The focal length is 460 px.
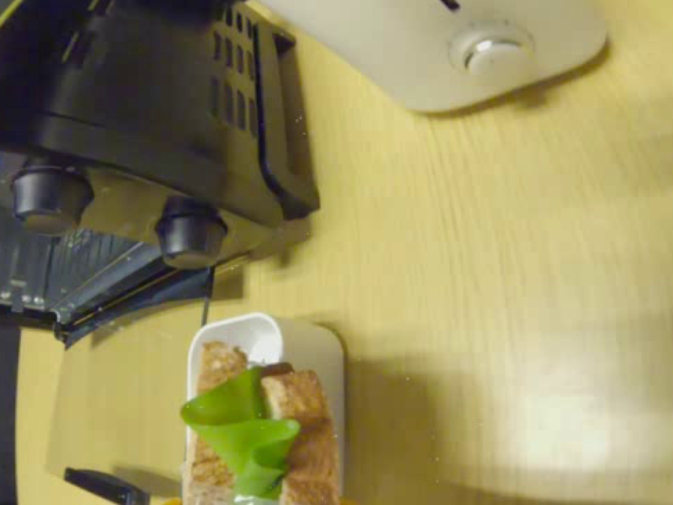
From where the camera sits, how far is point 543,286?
16.5cm

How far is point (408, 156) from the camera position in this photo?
0.225 m

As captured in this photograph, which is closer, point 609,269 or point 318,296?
point 609,269

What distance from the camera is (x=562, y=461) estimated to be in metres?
0.135

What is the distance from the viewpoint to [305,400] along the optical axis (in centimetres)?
11.6

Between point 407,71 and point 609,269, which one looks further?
point 407,71

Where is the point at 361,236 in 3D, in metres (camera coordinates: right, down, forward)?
(0.013, -0.010, 0.230)

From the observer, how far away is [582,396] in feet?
0.461

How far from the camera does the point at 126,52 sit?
182 mm

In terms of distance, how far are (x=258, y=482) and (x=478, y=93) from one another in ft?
0.643

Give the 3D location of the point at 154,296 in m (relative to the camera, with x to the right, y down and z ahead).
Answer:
(-0.128, 0.033, 0.294)

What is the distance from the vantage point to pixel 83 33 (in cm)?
16.7

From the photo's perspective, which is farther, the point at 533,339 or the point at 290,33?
the point at 290,33

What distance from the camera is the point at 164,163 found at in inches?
6.89

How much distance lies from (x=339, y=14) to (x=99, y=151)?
0.110m

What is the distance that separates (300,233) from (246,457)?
0.176 metres

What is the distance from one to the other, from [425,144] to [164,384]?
10.52 inches

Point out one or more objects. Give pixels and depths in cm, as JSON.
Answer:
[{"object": "boxy black oven", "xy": [117, 125], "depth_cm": 16.3}, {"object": "sandwich", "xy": [262, 486], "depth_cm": 9.7}, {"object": "wooden table", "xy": [589, 278], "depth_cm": 15.4}]
